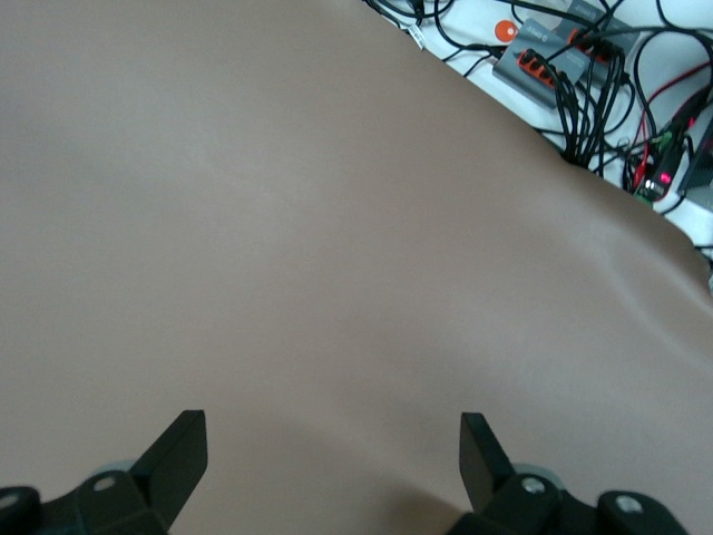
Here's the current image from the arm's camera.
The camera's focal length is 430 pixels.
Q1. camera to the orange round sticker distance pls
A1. Maybe 0.530 metres.

